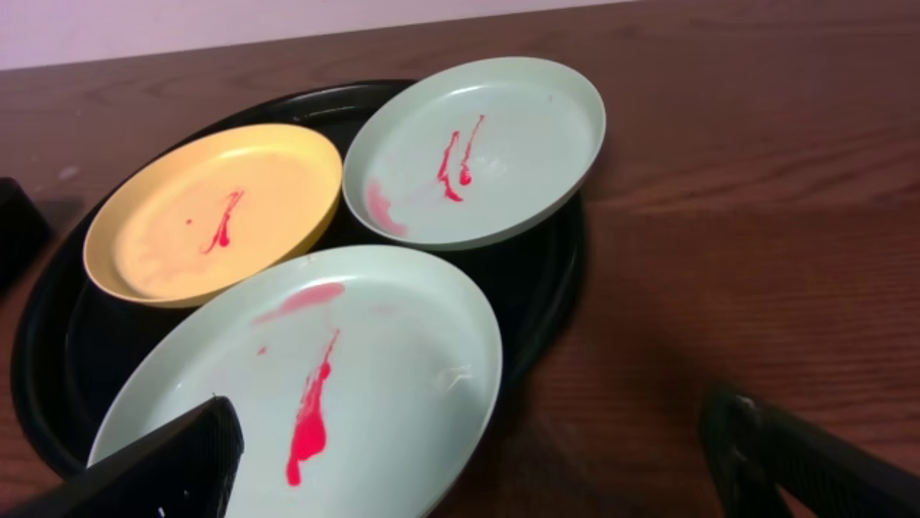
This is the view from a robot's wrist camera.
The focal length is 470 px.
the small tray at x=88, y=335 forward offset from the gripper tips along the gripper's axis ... 6.7 inches.
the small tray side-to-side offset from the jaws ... 9.1 inches to the left.
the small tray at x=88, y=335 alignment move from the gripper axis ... 9.1 inches to the left / 3.7 inches down.
